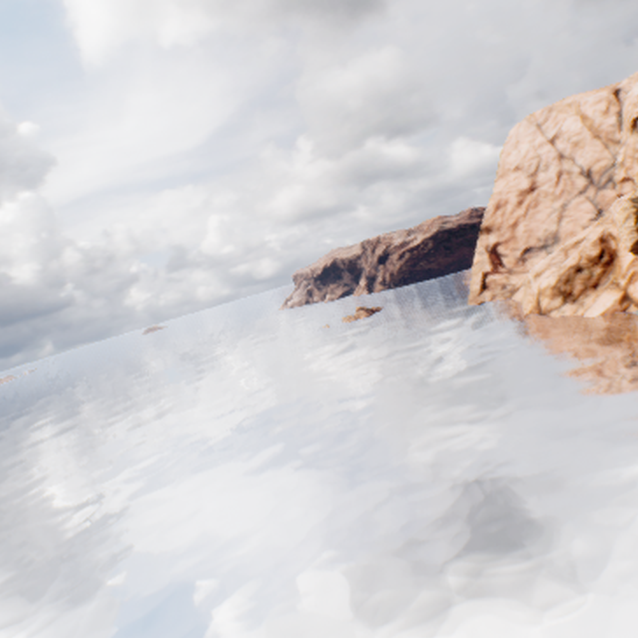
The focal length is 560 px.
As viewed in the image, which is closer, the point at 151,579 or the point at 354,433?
the point at 151,579

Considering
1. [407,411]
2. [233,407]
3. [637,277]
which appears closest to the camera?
[407,411]

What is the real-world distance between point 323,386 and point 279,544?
33.8m

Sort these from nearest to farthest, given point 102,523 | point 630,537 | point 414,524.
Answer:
point 630,537 < point 414,524 < point 102,523

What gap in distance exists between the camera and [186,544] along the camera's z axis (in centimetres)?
3557

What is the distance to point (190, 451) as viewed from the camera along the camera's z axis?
55.3m

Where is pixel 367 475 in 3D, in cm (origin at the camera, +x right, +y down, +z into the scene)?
(278, 949, 3798)

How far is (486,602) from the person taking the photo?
23.6m

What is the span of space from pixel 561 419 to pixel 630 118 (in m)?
49.2

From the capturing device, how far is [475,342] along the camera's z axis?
65.7m

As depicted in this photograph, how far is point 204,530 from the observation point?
121ft

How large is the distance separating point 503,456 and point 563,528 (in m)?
8.52

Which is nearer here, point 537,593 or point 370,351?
point 537,593

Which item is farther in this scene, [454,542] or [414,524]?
[414,524]

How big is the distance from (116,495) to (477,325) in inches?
1877

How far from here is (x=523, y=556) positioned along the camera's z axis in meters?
25.6

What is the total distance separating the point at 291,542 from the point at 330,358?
50.1 metres

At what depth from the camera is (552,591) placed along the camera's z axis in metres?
23.1

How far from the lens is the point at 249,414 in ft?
206

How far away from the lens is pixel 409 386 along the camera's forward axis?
183ft

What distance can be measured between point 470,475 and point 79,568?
24.1m

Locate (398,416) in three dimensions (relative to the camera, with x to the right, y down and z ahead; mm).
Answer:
(6123, 7383, 47905)

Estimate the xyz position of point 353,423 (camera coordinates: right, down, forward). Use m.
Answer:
(2.56, 8.26, 49.46)
